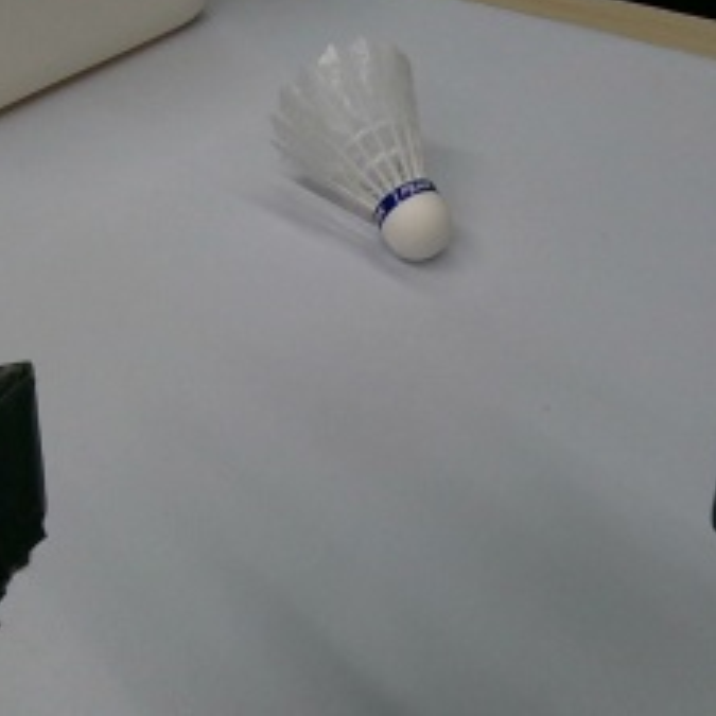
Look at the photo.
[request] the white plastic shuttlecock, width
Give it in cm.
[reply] The white plastic shuttlecock: about 4.5 centimeters.
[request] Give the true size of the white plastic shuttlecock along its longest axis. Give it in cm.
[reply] Probably 6.7 centimeters.
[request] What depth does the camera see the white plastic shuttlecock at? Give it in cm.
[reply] It's 25.3 centimeters away.
